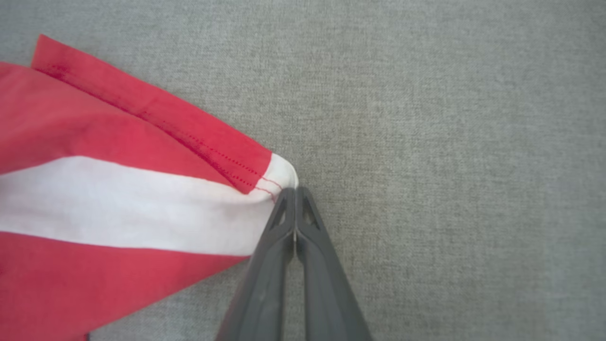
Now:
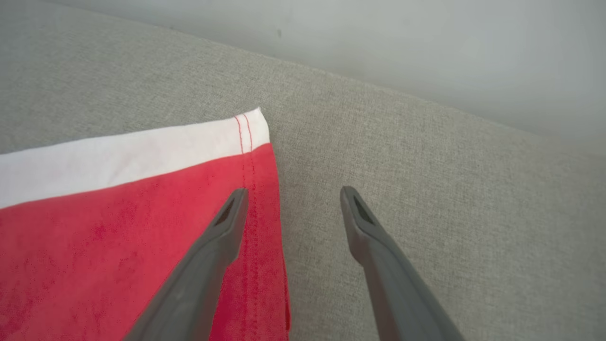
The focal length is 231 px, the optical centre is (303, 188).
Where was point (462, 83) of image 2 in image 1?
out of view
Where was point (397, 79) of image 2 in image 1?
out of view
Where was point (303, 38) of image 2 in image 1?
out of view
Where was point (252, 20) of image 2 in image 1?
out of view
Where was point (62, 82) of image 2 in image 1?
out of view
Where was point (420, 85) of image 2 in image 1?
out of view
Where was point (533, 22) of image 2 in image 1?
out of view
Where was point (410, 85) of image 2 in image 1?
out of view
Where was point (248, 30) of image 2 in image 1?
out of view
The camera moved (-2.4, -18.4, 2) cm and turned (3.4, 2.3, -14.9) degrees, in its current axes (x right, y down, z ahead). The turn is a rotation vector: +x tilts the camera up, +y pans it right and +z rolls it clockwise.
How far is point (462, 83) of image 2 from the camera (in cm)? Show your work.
In image 1: out of view, so can't triangulate
Estimated depth ~ 26.7 cm
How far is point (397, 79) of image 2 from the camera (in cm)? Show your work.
In image 1: out of view, so can't triangulate
Estimated depth ~ 29.2 cm
